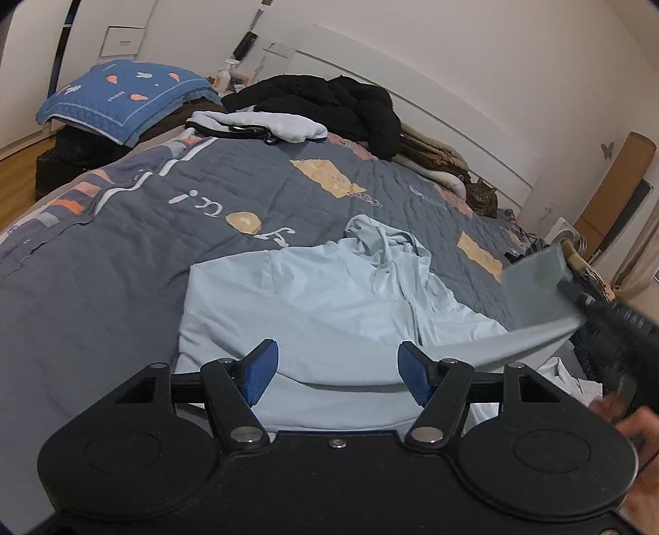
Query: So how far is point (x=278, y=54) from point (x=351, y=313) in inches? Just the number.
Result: 68
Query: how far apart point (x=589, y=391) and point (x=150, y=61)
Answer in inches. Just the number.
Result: 107
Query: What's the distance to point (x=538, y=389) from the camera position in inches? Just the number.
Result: 3
